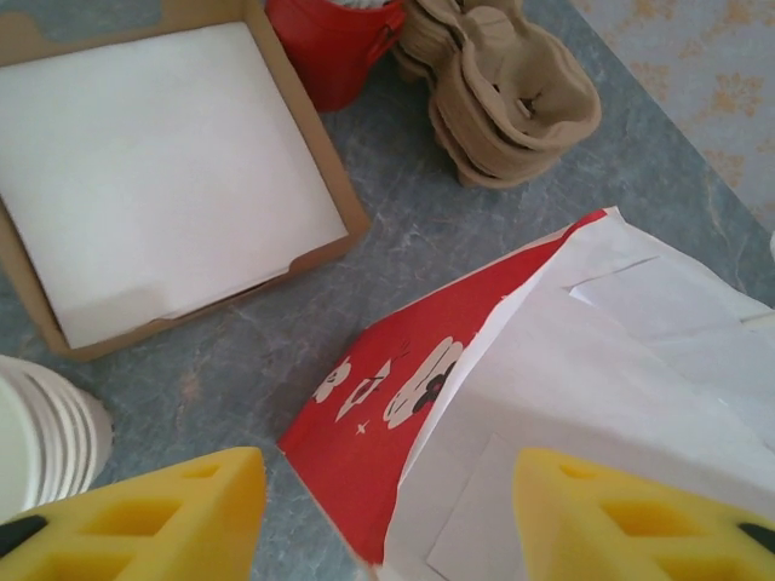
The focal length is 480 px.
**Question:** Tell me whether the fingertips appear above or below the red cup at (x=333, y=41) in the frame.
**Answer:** Below

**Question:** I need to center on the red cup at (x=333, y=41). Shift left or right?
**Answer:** Left

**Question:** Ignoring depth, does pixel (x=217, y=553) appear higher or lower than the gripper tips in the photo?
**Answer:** Lower

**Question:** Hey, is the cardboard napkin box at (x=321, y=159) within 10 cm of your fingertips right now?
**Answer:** No

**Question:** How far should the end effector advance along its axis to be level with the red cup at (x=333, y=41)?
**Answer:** 296 mm

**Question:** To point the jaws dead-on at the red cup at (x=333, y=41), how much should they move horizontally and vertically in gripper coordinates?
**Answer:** 39 mm left; 85 mm up

